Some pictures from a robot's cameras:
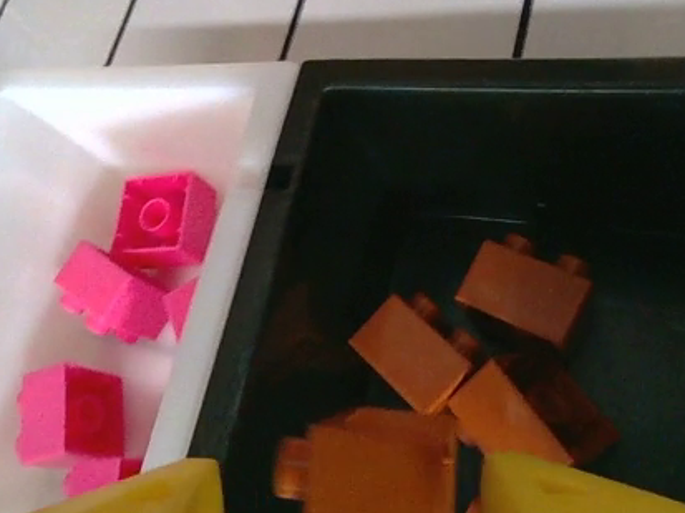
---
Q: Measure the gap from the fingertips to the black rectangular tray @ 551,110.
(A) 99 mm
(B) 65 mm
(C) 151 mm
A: A
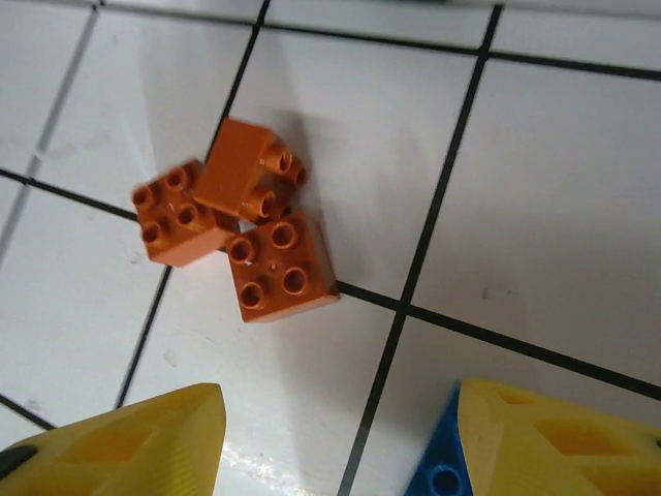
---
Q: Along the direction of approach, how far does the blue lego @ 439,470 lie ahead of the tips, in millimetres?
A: 7 mm.
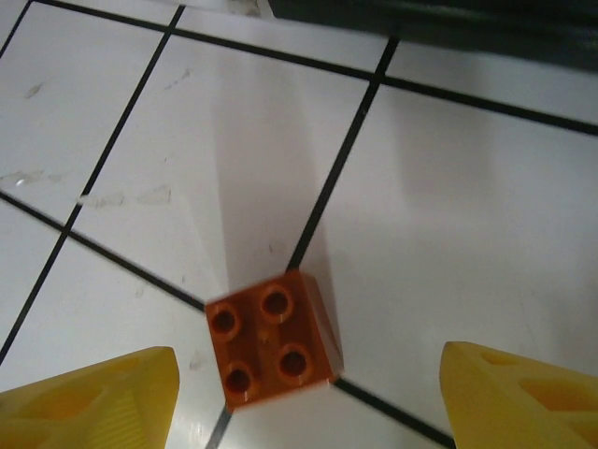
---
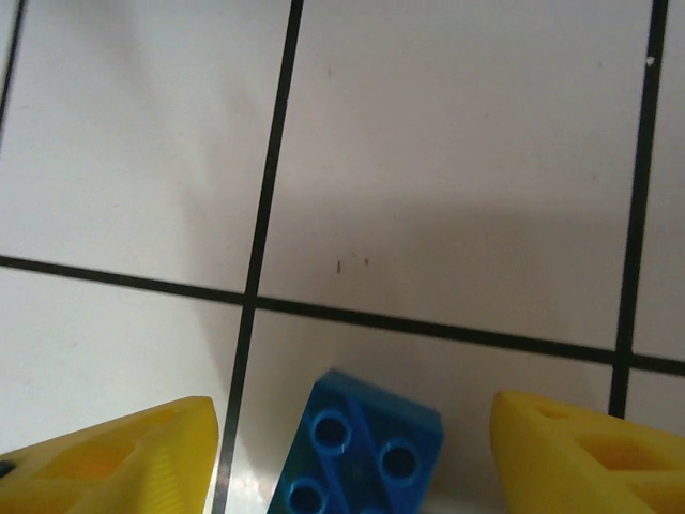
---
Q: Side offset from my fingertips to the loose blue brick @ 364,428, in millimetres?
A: Right: 3 mm.
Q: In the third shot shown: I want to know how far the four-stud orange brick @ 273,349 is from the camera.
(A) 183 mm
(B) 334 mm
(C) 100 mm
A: C
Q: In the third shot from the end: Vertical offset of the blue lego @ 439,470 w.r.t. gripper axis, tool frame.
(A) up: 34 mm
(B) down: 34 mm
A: B
